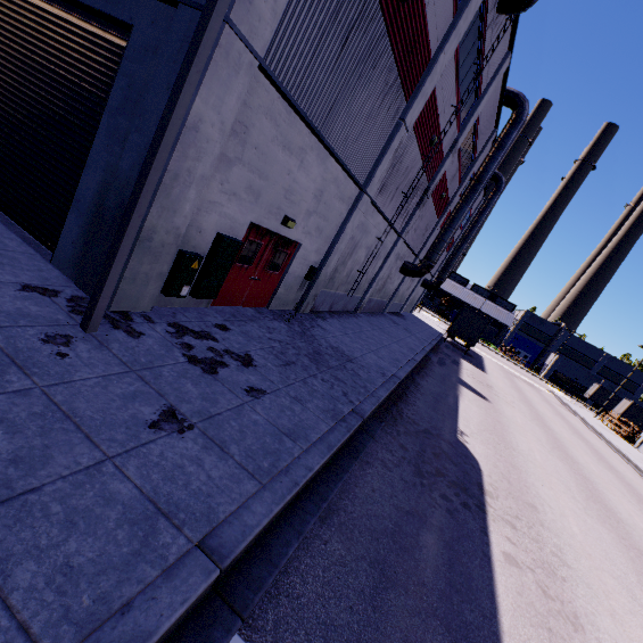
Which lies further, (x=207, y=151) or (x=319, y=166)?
(x=319, y=166)

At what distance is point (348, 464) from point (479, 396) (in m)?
15.0

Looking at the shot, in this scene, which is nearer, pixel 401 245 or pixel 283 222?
pixel 283 222

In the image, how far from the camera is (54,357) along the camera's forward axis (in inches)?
180

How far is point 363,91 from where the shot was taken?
9.72 m

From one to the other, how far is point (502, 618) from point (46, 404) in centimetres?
635

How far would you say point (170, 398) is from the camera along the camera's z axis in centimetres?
503

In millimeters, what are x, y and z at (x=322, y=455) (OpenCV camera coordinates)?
(11, 2118, 5670)

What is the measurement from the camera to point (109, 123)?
648cm

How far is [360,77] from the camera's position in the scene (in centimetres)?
925

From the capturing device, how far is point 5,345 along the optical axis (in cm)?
432

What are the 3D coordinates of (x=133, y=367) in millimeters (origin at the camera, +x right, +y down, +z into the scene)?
(-2745, 670, 5263)

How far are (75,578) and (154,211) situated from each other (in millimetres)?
5161

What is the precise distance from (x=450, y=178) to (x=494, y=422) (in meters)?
15.3

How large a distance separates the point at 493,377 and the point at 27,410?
31927 millimetres

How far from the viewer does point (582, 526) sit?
31.5ft

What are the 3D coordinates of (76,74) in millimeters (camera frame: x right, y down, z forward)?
(-4807, -4832, 7220)

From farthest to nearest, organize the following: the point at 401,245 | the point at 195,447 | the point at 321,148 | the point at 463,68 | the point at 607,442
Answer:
the point at 607,442, the point at 401,245, the point at 463,68, the point at 321,148, the point at 195,447

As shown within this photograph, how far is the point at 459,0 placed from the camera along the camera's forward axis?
11582 millimetres

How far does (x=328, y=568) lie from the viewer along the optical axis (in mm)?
4138

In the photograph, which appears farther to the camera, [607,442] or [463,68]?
[607,442]

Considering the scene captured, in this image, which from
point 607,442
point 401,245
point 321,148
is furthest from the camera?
point 607,442

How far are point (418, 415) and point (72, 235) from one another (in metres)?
9.71
